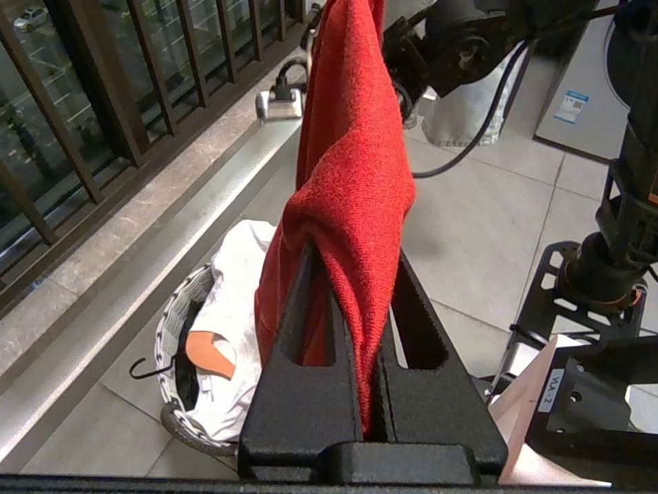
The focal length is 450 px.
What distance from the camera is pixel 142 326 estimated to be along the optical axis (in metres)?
1.14

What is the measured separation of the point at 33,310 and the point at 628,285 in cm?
102.7

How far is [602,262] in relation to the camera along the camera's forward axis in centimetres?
62.0

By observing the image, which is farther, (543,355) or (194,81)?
(194,81)

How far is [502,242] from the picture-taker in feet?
4.49

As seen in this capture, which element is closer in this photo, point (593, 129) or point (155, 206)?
point (155, 206)

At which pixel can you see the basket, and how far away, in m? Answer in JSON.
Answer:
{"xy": [171, 330], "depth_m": 0.802}

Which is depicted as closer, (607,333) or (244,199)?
(607,333)

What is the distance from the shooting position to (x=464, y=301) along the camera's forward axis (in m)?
1.24

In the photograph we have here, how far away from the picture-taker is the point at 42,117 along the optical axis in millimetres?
817

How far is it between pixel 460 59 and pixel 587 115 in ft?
4.23

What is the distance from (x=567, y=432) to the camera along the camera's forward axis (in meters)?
0.33

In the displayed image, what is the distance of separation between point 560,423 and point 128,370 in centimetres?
101.5

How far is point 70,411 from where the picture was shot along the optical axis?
3.296 ft

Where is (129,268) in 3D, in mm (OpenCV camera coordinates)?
(-462, 50, 1006)

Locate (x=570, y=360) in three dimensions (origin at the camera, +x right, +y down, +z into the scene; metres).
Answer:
(0.194, 0.092, 0.363)

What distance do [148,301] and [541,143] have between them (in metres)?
1.44

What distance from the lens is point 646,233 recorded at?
1.716 feet
